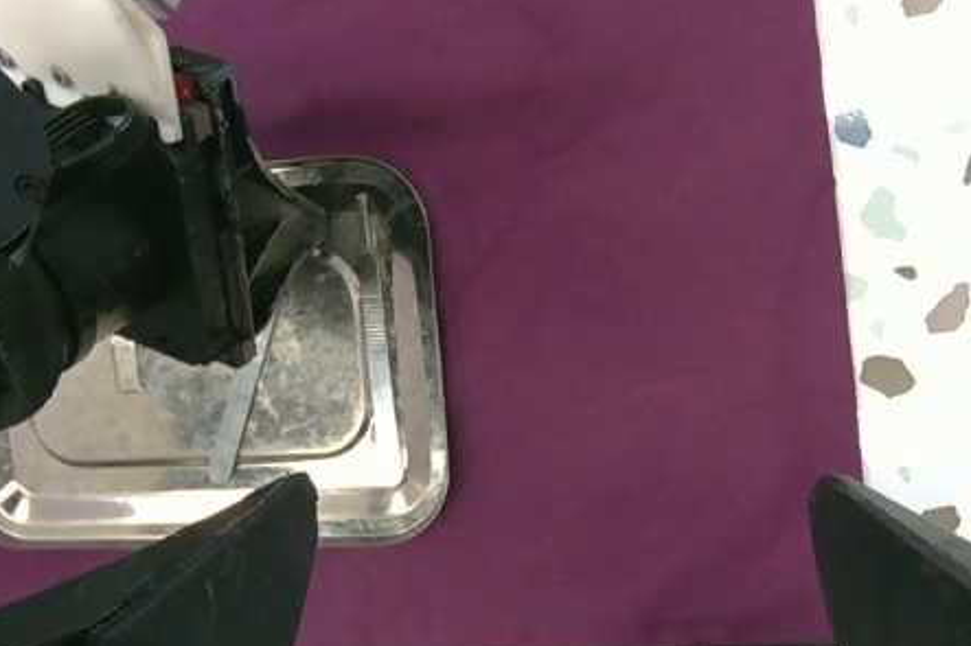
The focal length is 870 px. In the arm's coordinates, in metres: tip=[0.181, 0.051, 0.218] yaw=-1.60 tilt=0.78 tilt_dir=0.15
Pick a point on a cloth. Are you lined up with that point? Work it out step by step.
Cloth: pixel (568, 38)
Where the gripper would land, going straight down: (657, 377)
Error right in the picture ≈ -0.036 m
Error up in the picture ≈ 0.135 m
Picture right, in the arm's axes = (cos(yaw), sin(yaw)) = (cos(-1.60), sin(-1.60)) = (-0.029, -1.000)
Picture up, in the arm's axes = (-sin(yaw), cos(yaw)) = (1.000, -0.029)
Move = error right × picture right + error up × picture up = -0.036 × (-0.029, -1.000) + 0.135 × (1.000, -0.029) = (0.136, 0.032) m
Target = tip + move = (0.181, 0.051) + (0.136, 0.032) = (0.317, 0.083) m
Length of the move = √(0.136² + 0.032²) = 0.140 m
Lined up (within 0.02 m)? 0.140 ≥ 0.02, so no
